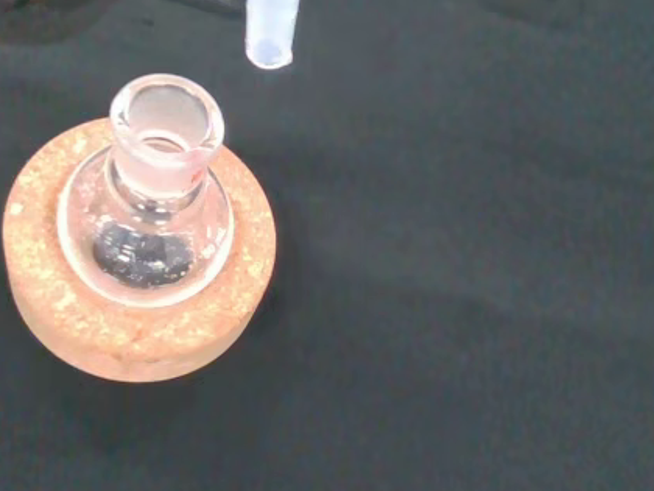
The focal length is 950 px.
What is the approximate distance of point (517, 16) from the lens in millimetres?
399

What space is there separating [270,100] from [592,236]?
134 mm

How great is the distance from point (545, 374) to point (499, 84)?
12.1cm

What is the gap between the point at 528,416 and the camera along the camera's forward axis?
1.079ft

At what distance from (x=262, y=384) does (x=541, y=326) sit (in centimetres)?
10.7

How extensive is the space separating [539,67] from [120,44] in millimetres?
166

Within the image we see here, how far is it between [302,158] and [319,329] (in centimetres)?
6.5

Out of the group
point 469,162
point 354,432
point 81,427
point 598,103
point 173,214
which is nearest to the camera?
point 173,214

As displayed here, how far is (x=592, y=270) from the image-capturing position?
0.360 meters

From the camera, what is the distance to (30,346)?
29.5 cm

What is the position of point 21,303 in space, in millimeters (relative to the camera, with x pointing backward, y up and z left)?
(-286, -17, 89)

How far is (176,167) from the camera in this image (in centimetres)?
23.6

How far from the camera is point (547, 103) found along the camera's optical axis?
15.18 inches

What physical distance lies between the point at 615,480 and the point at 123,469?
0.551ft

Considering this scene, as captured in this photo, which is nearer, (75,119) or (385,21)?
(75,119)

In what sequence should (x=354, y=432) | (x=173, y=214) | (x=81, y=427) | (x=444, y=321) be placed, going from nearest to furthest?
(x=173, y=214) → (x=81, y=427) → (x=354, y=432) → (x=444, y=321)

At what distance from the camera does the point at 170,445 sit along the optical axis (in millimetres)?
294

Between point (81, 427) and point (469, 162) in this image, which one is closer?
point (81, 427)

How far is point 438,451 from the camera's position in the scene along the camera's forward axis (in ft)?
1.033

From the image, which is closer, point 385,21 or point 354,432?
point 354,432

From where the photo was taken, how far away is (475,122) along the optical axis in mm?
372

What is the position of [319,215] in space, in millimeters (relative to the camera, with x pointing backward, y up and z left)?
(-338, 11, 2)

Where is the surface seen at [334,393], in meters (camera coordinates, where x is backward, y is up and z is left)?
(-0.314, -0.049, -0.002)
